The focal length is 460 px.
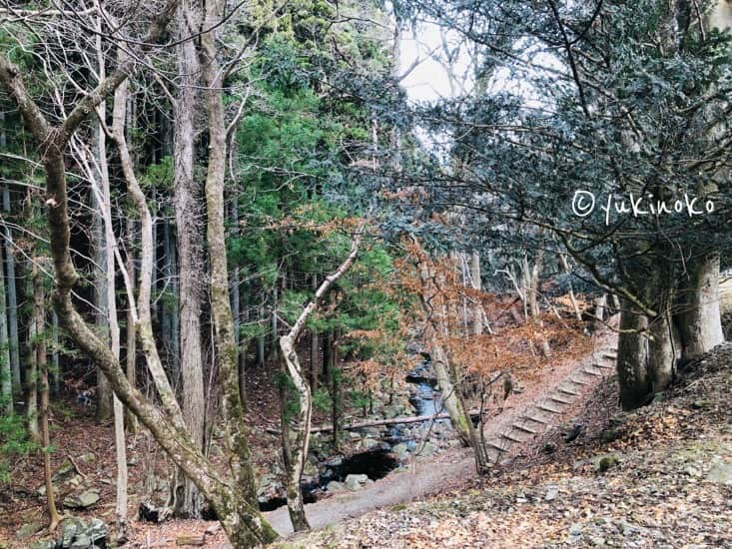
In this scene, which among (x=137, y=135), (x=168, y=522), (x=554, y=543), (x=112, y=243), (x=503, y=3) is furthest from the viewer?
(x=137, y=135)

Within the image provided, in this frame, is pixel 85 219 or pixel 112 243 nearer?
pixel 112 243

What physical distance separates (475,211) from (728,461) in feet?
10.1

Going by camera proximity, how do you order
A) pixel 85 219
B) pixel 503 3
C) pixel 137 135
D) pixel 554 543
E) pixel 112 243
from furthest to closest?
pixel 85 219 → pixel 137 135 → pixel 112 243 → pixel 503 3 → pixel 554 543

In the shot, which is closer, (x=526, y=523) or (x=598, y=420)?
(x=526, y=523)

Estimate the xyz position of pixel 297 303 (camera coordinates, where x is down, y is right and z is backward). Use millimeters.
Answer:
(565, -1323, -8766)

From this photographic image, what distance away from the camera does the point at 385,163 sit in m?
4.86

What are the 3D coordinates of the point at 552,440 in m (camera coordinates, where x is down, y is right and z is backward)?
(2.92, 3.27, -8.01)

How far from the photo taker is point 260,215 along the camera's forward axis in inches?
352

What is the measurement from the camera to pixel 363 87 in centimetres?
441

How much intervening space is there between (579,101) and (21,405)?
11633mm

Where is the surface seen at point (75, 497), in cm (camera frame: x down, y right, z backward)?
(374, -487, -765)

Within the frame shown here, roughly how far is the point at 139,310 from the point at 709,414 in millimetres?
6464

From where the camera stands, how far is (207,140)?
11.1 meters

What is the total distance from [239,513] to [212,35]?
4.48m

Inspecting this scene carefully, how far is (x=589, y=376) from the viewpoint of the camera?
1063cm

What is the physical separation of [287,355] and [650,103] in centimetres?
411

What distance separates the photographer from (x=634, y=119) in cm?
380

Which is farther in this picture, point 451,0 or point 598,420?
point 598,420

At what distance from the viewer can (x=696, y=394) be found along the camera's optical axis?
5.29m

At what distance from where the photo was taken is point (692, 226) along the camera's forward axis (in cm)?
412

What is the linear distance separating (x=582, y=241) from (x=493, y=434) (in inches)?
235

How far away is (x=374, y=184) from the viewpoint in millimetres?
4660
